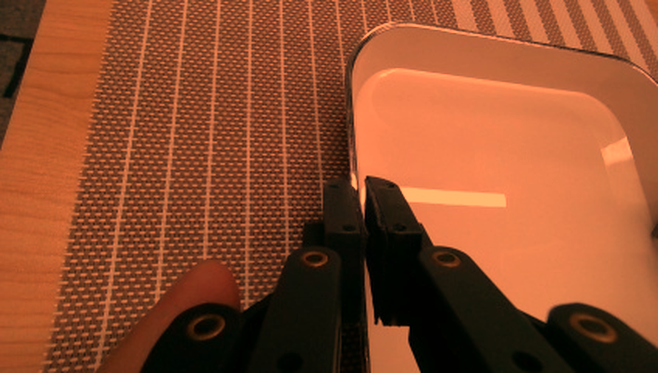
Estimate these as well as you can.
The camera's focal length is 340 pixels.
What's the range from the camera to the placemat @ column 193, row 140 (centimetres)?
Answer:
11.5 cm
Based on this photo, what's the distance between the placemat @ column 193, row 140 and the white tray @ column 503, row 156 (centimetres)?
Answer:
11.4 cm
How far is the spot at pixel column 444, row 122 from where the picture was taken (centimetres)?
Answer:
12.4 cm
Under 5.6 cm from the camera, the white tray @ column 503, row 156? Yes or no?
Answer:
no
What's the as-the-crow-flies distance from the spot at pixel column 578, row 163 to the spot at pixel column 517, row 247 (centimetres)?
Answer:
6.0 cm
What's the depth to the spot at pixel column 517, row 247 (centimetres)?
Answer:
11.1 cm
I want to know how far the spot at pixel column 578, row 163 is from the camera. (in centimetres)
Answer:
14.0 cm
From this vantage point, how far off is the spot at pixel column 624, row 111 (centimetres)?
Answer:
15.3 cm
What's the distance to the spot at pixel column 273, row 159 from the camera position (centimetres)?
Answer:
12.0 cm
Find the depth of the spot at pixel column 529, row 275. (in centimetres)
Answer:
10.8 cm
